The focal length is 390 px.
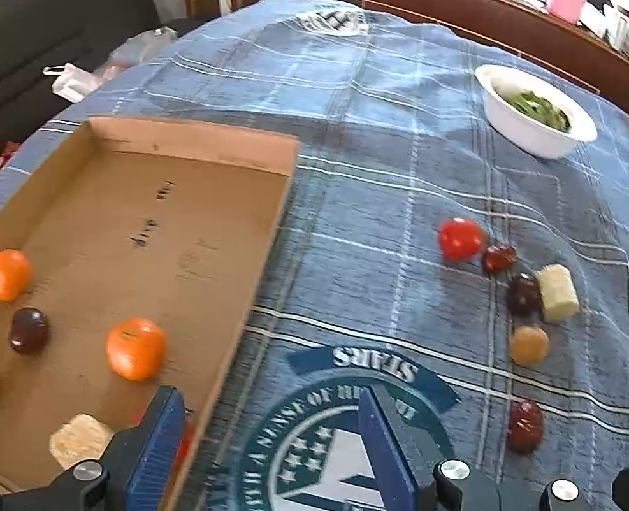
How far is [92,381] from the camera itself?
0.633 ft

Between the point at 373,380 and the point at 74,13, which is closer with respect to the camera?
the point at 373,380

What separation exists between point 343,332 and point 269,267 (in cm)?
6.7

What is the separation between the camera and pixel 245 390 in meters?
0.21

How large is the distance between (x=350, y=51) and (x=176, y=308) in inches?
17.26

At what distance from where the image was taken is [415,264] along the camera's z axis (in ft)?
0.89

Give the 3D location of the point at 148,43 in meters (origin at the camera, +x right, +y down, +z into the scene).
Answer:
(-0.415, -0.572, 0.859)

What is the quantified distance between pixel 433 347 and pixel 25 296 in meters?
0.28

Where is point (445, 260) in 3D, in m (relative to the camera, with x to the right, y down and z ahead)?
(0.096, 0.002, 0.277)

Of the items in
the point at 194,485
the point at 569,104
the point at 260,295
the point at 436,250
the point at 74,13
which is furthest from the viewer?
the point at 74,13

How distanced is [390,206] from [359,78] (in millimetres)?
219

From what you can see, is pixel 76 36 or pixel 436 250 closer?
pixel 436 250

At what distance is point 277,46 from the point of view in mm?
489

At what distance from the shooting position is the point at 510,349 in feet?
0.76

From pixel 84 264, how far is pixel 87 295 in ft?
0.09

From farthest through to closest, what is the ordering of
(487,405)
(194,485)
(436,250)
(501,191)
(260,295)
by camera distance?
(501,191) > (436,250) > (260,295) > (487,405) > (194,485)

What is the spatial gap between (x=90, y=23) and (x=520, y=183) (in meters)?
1.23

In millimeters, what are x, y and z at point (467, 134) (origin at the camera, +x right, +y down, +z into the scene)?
(162, -129, 379)

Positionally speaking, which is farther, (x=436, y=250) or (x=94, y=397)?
(x=436, y=250)

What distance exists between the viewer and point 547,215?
319 millimetres

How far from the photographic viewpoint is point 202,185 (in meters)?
0.30

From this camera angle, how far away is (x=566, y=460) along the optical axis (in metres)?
0.18

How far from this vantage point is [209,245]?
0.868 ft
